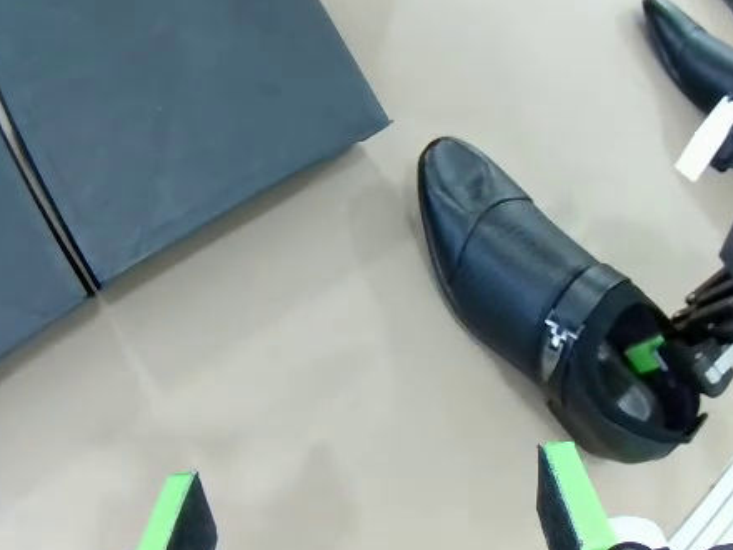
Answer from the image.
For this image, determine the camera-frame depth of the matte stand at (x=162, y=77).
It's about 342 millimetres away.
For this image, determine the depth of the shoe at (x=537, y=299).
It's about 381 millimetres away.
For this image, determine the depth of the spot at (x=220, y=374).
It's about 384 millimetres away.
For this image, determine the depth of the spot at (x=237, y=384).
It's about 384 millimetres away.
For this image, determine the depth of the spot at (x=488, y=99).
It's about 501 millimetres away.
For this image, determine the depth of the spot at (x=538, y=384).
It's about 395 millimetres away.
